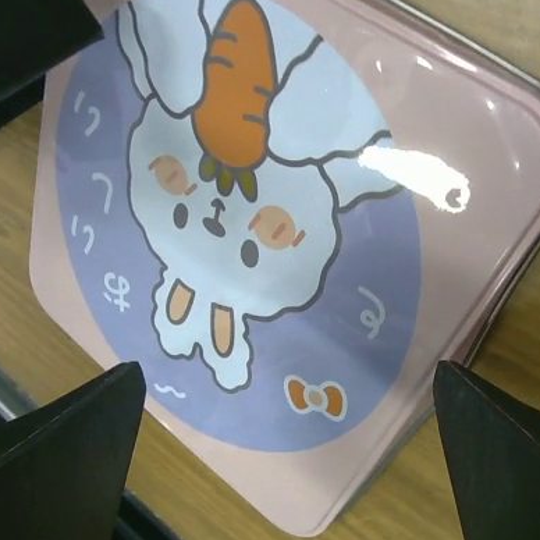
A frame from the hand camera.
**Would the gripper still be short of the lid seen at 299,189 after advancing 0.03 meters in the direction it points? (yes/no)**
yes

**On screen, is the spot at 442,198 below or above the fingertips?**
above

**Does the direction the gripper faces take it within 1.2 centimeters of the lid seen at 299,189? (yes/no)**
no

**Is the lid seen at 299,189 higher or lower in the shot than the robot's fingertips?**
higher

